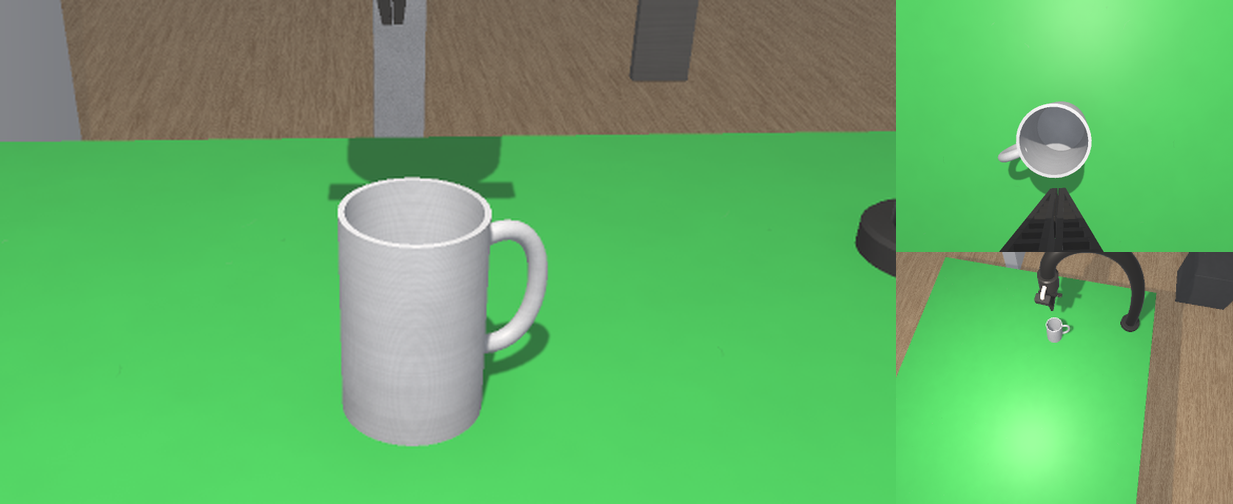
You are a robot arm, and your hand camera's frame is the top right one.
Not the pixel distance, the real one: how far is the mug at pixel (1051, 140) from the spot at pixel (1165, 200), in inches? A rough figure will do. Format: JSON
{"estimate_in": 7}
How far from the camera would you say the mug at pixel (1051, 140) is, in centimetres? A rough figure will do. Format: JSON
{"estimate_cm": 33}
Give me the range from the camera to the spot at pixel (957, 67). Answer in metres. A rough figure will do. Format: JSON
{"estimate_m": 0.33}
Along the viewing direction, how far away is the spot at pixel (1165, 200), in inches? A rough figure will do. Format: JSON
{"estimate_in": 13}
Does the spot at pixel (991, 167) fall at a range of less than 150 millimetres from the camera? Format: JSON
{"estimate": false}
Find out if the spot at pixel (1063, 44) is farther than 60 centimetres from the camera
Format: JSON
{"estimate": false}
